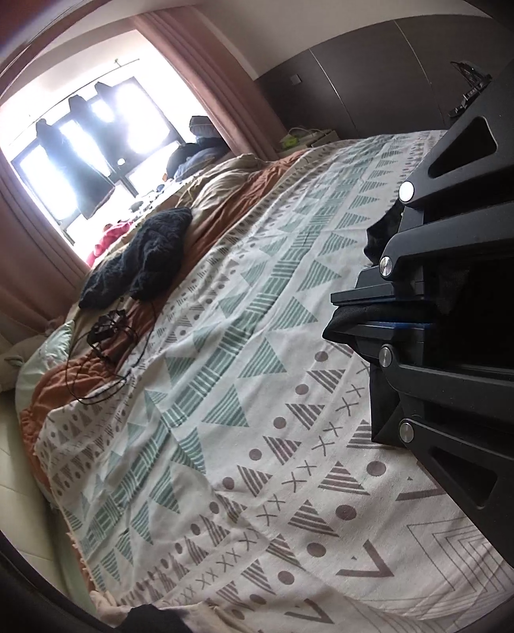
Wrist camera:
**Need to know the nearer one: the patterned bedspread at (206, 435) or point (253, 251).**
patterned bedspread at (206, 435)

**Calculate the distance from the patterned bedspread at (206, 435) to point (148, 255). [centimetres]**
58.0

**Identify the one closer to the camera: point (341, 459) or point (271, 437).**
point (341, 459)

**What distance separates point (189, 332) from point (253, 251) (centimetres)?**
24.2

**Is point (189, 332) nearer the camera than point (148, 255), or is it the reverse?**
point (189, 332)

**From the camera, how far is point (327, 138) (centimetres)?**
146.4

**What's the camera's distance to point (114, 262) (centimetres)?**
86.2

